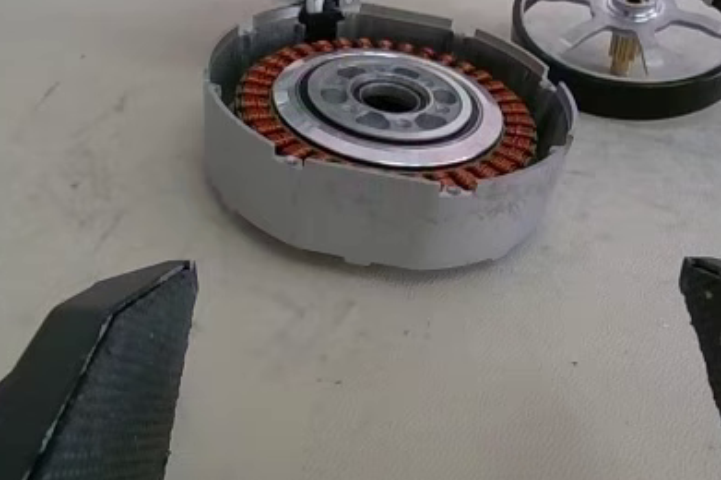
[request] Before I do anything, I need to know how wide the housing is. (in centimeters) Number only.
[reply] 8.6
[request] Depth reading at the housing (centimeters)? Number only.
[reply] 17.1
